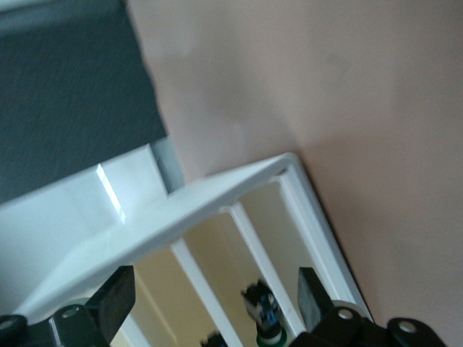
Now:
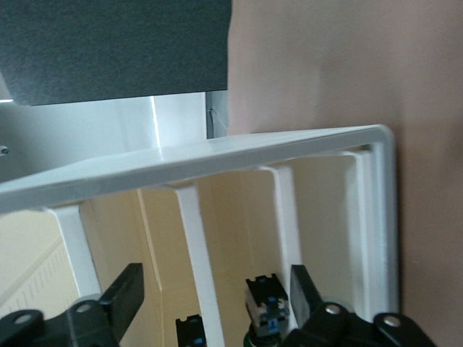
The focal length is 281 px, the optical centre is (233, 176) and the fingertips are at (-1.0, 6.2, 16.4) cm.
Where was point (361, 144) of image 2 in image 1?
[279, 169]
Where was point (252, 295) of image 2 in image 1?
[248, 300]
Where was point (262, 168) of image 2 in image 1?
[222, 209]
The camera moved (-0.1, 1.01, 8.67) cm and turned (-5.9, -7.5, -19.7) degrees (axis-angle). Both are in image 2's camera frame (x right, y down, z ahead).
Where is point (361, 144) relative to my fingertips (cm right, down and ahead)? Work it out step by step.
Match in image 1: (279, 169)
Lens distortion: small
Corrected for the turn = (279, 169) rotated by (5.9, 7.5, 19.7) degrees = (322, 163)
Disparity in x = 322 - 361 = -39 px
Pixels from centre = 322 - 233 = 89 px
Depth = (focal length × move right - pixels from centre × move ahead) / disparity = (281 × (-0.1) - 89 × 8.67) / (-39) = (-28.1 - 771.63) / (-39) = -799.73 / (-39) = 20.5 cm
Right of the camera = (x - centre x) × depth / focal length = (361 - 233) × 20.5 / 281 = 9.3 cm
Down from the camera = (y - centre y) × depth / focal length = (144 - 176) × 20.5 / 281 = -2.3 cm
Offset = (right, down, depth) - fingertips = (9.3, -2.3, 20.5) - (-1.0, 6.2, 16.4) = (10.3, -8.5, 4.1) cm
If I closed now, would that point be between the fingertips? no
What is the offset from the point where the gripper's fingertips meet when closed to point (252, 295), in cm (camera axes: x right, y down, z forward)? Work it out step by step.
Match in image 1: (248, 300)
Lens distortion: small
Corrected for the turn = (248, 300) rotated by (5.9, 7.5, 19.7) degrees = (247, 272)
Disparity in y = 272 - 295 = -23 px
Pixels from centre = 272 - 176 = 96 px
Depth = (focal length × move down - pixels from centre × move ahead) / disparity = (281 × 1.01 - 96 × 8.67) / (-23) = (283.81 - 832.32) / (-23) = -548.51 / (-23) = 23.8 cm
Right of the camera = (x - centre x) × depth / focal length = (252 - 233) × 23.8 / 281 = 1.6 cm
Down from the camera = (y - centre y) × depth / focal length = (295 - 176) × 23.8 / 281 = 10.1 cm
Offset = (right, down, depth) - fingertips = (1.6, 10.1, 23.8) - (-1.0, 6.2, 16.4) = (2.6, 3.9, 7.4) cm
If I closed now, would that point be between the fingertips? no
